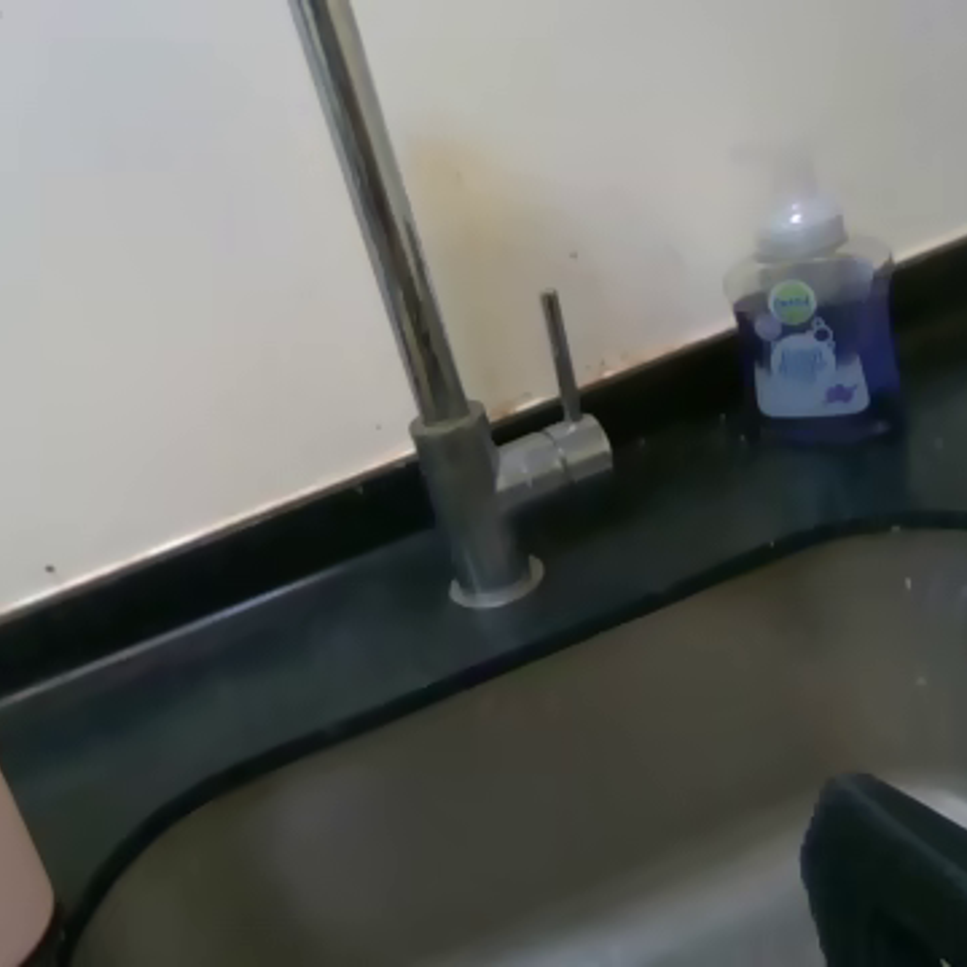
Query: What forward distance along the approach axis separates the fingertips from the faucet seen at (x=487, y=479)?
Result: 0.304 m more.
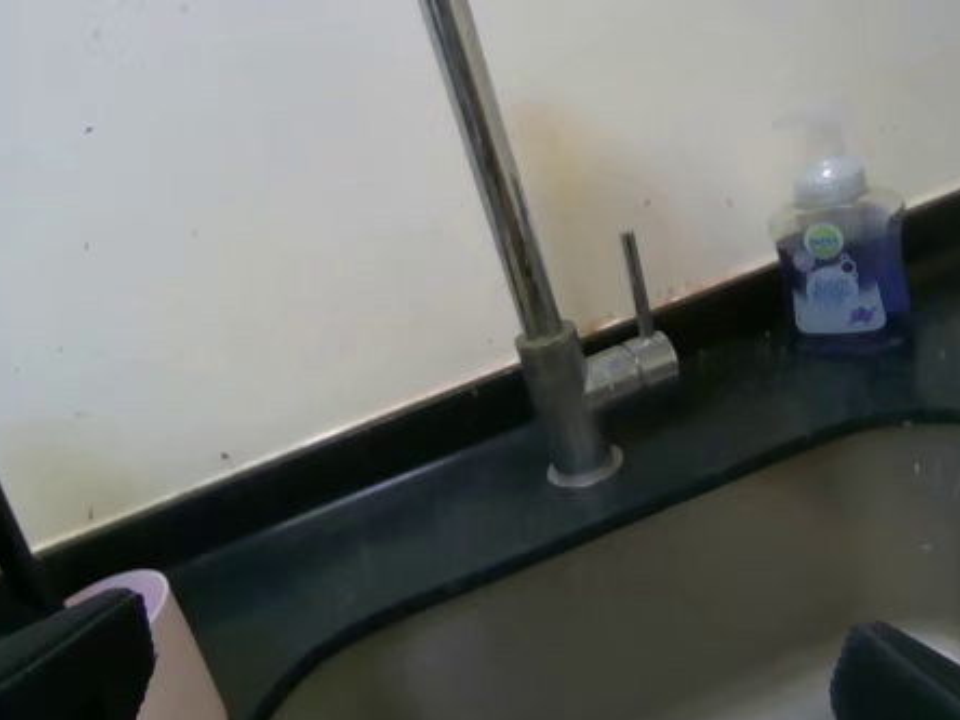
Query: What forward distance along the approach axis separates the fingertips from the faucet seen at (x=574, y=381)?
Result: 0.303 m more.
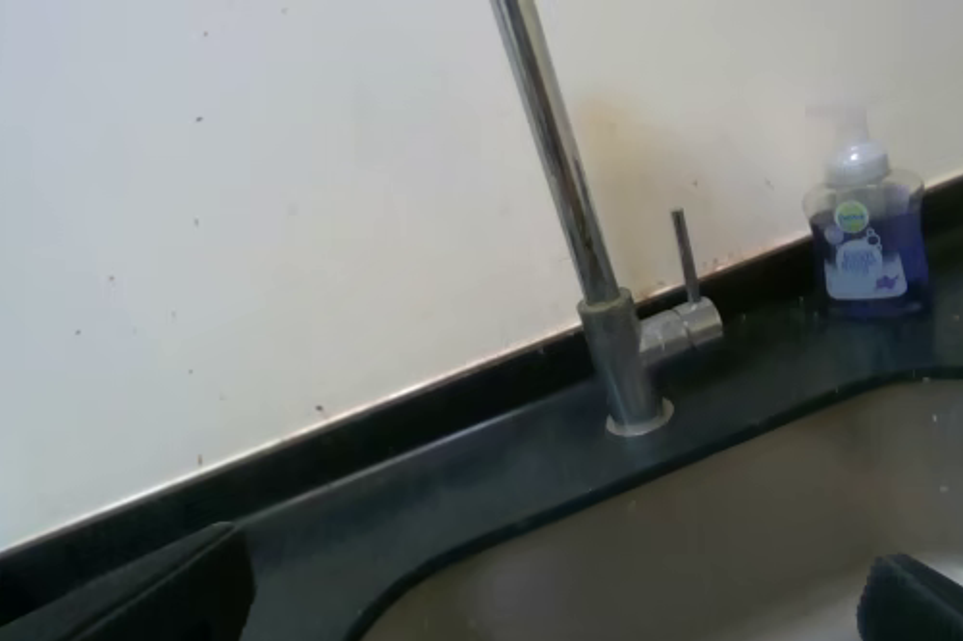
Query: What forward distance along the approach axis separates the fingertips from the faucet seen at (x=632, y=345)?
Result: 0.304 m more.
